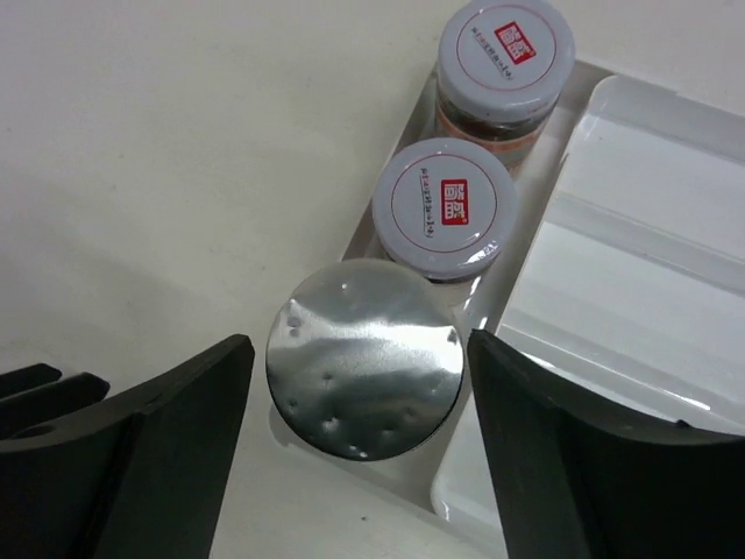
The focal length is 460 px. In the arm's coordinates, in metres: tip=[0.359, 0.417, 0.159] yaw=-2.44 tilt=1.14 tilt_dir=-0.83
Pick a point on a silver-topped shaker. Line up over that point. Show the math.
Silver-topped shaker: pixel (363, 370)
Spot straight below the gripper: (359, 342)
Offset right in the image ≈ 0.004 m
Offset up in the image ≈ -0.011 m
Image right, in the arm's axes = (cos(yaw), sin(yaw)) = (cos(-2.44), sin(-2.44)) = (-0.764, -0.645)
Image up, in the arm's axes = (-sin(yaw), cos(yaw)) = (0.645, -0.764)
Move = offset right * image right + offset up * image up = 0.004 * (-0.764, -0.645) + (-0.011) * (0.645, -0.764) = (-0.010, 0.006) m
Target = tip + move = (0.359, 0.417) + (-0.010, 0.006) = (0.349, 0.423) m
Length of the move = sqrt((-0.010)^2 + 0.006^2) = 0.012 m
Lined up before the move (within 0.02 m)? 0.012 < 0.02, so yes
